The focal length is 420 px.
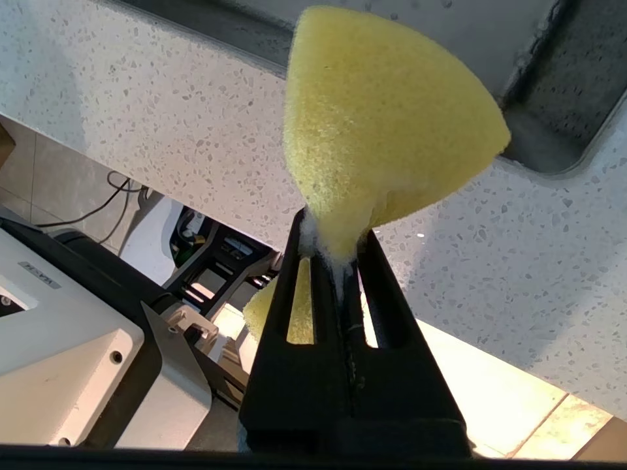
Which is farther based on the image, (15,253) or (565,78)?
(15,253)

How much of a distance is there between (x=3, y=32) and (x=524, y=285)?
0.362 metres

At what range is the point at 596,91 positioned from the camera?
0.233m

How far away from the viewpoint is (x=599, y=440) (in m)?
1.166

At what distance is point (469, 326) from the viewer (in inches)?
9.71

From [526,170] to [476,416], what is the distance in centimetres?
124.5

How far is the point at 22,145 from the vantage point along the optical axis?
140.7cm

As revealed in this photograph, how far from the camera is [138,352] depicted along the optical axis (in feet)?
1.155

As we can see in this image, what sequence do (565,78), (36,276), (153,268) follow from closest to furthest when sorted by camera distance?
(565,78)
(36,276)
(153,268)

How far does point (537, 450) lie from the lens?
123.9 cm

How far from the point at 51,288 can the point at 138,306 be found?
79 mm

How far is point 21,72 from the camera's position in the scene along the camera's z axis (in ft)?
0.898

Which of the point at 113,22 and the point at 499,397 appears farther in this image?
the point at 499,397

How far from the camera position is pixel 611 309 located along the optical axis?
22.3cm

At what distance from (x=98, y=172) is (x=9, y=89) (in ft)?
3.868

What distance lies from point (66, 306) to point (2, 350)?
3.11 inches

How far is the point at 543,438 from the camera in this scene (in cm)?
122.7

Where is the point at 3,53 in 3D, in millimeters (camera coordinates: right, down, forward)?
(-211, -124, 273)

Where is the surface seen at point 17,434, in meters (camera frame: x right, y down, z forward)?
(-0.210, 0.142, 0.283)

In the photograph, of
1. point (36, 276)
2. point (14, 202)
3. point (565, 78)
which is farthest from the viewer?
point (14, 202)

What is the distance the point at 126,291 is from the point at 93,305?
0.056 m

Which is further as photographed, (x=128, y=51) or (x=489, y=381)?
(x=489, y=381)

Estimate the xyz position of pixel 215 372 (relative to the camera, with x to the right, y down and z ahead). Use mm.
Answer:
(-88, 123, 371)
